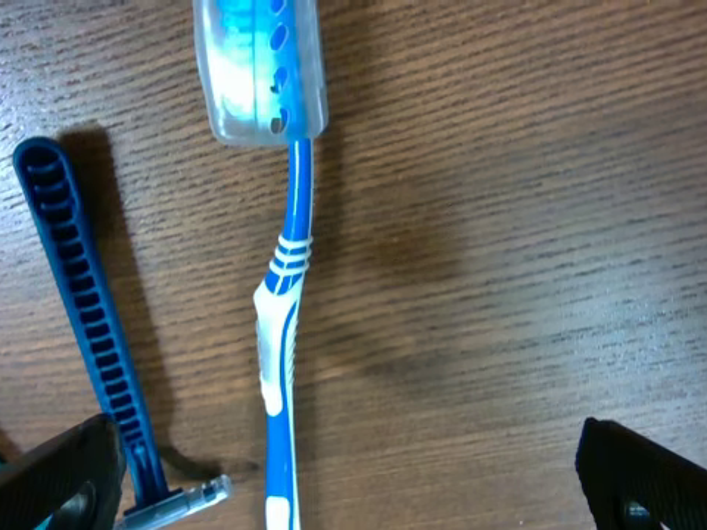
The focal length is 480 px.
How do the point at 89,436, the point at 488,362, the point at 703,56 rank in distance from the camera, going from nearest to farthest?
the point at 89,436 → the point at 703,56 → the point at 488,362

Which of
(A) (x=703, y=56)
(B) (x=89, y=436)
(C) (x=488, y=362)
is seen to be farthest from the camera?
(C) (x=488, y=362)

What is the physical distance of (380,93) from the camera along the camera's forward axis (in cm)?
10.9

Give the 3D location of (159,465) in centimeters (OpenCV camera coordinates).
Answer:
(-5.8, 6.0, 14.4)

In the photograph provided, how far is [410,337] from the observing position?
133 millimetres

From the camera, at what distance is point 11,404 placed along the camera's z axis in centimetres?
14.3

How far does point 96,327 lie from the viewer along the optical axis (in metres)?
0.124

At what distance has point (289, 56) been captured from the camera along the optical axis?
8.8 cm

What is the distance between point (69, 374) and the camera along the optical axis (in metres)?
0.139

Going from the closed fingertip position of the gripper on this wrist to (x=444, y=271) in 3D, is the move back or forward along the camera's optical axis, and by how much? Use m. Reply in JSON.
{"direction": "forward", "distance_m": 0.031}

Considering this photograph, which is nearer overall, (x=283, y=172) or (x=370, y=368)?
(x=283, y=172)

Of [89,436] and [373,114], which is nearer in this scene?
[89,436]

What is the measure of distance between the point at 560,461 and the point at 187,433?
11.7cm

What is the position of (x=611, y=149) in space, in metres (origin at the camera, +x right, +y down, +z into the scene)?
(0.063, -0.028, 0.114)

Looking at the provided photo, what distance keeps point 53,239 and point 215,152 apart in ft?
0.140

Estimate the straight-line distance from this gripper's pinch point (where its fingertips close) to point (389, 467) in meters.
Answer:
0.065

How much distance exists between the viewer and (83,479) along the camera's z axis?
8.1 centimetres

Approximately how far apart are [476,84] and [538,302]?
0.060 metres

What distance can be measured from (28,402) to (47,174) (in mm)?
76

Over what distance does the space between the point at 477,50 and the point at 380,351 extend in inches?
3.17

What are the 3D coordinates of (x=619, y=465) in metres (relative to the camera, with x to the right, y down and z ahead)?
(0.046, 0.035, 0.081)

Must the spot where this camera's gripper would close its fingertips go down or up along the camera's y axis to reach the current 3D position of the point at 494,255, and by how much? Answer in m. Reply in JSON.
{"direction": "up", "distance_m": 0.037}

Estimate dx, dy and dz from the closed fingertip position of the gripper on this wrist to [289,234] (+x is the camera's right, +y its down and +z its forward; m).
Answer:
(-0.016, -0.042, 0.017)

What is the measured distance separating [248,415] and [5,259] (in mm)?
78

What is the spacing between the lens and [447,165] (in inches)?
4.54

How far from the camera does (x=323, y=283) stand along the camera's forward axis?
127 mm
